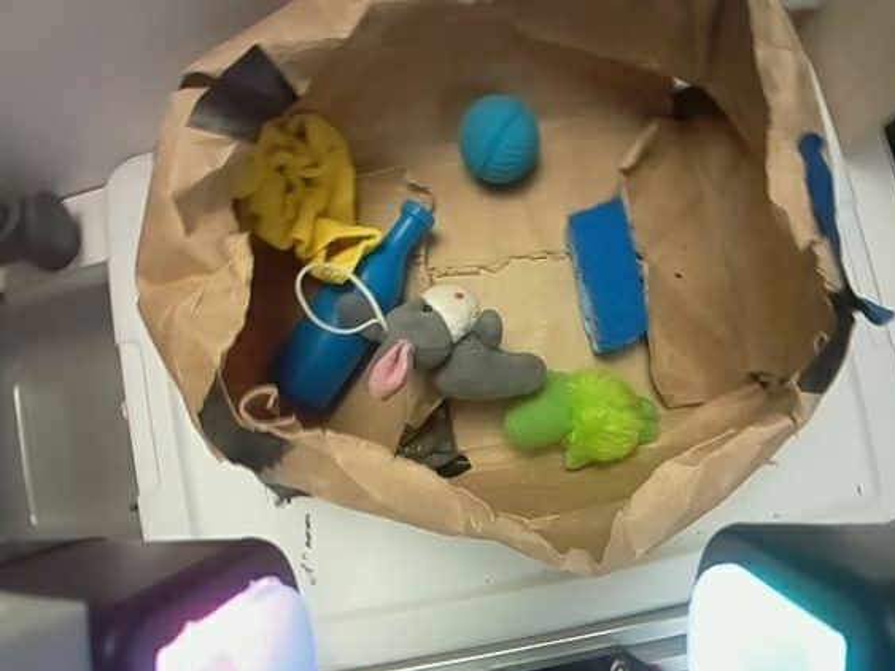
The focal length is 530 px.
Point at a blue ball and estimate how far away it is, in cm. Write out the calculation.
Position in the image: (499, 139)
Edge pixels: (499, 96), (499, 183)
Size in the image = 183 - 96 = 87 px
Physical size ≈ 3.9 cm
Distance from the camera = focal length * physical size / size in the image = 530 * 3.9 / 87 = 23.8 cm
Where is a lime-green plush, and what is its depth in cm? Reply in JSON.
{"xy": [588, 412], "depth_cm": 22.7}
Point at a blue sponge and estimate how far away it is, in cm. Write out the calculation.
Position in the image: (601, 250)
Edge pixels: (592, 209), (622, 347)
Size in the image = sqrt((622 - 592)^2 + (347 - 209)^2) = 141 px
Physical size ≈ 6.8 cm
Distance from the camera = focal length * physical size / size in the image = 530 * 6.8 / 141 = 25.6 cm
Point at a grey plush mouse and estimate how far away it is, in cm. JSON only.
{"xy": [439, 333], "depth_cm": 19.9}
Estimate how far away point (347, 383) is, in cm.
25.7
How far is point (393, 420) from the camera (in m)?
0.236
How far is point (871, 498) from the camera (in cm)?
25.7
